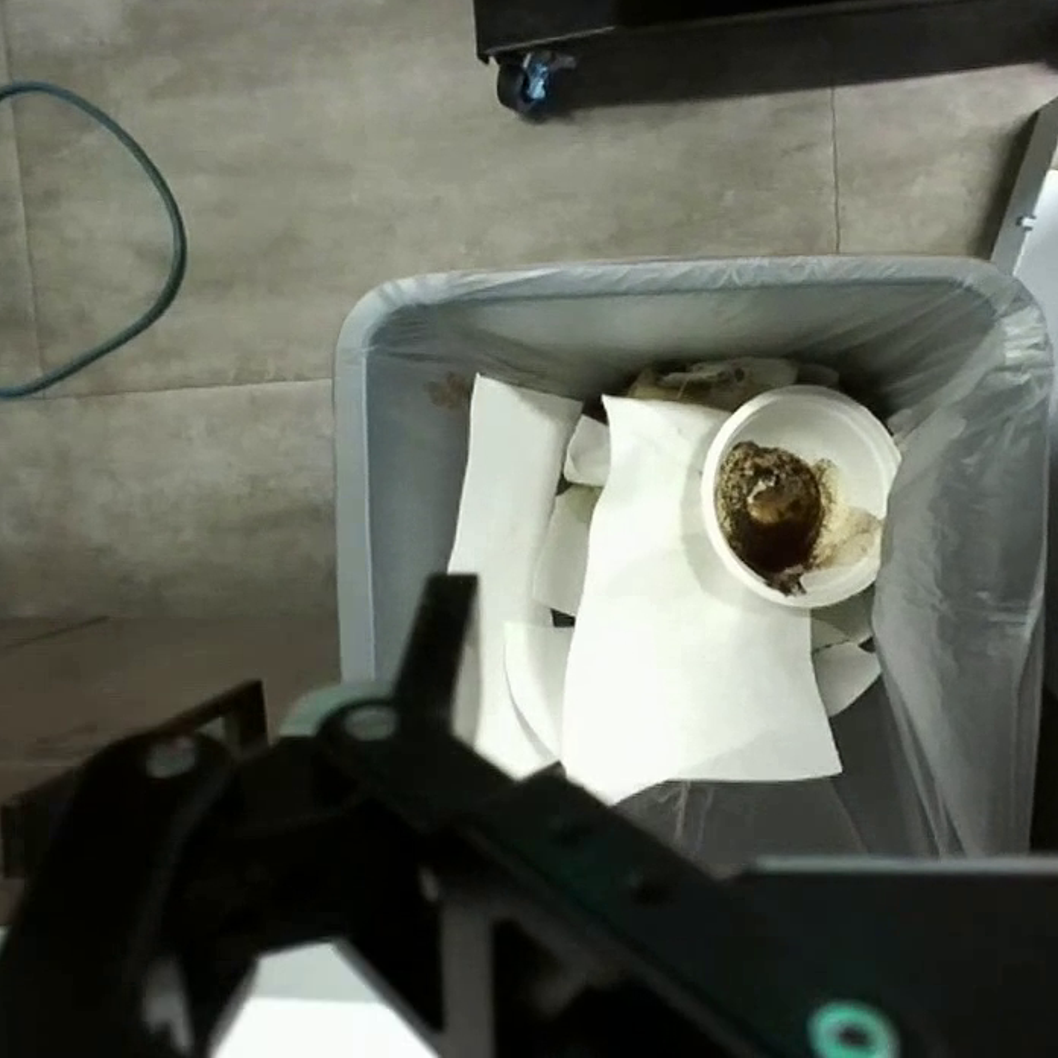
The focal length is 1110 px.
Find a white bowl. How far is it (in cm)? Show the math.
Pixel: (806, 421)
Endpoints: (774, 600), (817, 386)
Apparent size = sqrt((817 - 774)^2 + (600 - 386)^2) = 218 px
Real size: about 15.3 cm
Depth = focal length * real size / apparent size = 1110 * 15.3 / 218 = 77.9 cm
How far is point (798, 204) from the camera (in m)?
1.092
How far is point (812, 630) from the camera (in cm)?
80.3
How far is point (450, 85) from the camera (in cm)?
115.9
